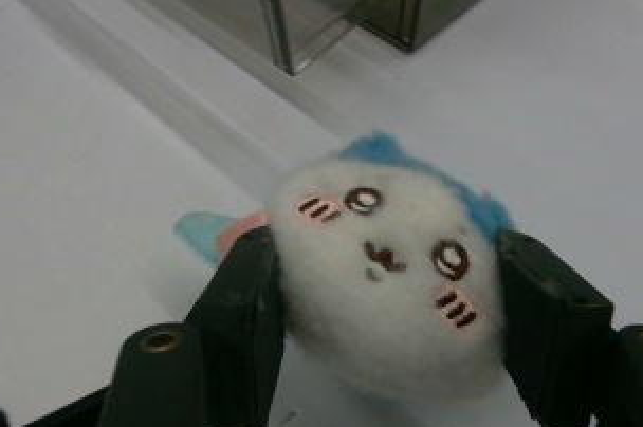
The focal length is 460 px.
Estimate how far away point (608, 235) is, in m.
0.159
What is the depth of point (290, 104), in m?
0.186
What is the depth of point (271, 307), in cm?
7.6
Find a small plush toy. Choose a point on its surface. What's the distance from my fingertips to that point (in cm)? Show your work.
Where the fingertips would meet: at (382, 260), depth ≈ 11.2 cm
Small plush toy: at (381, 229), depth ≈ 7.8 cm
Ahead = object depth - fingertip depth = 7.8 - 11.2 = -3.4 cm
Right of the fingertips ≈ -0.3 cm
Down from the fingertips ≈ -0.7 cm
Straight-line distance = sqrt(ahead^2 + right^2 + down^2) = sqrt((-3.4)^2 + (-0.3)^2 + (-0.7)^2) = 3.5 cm
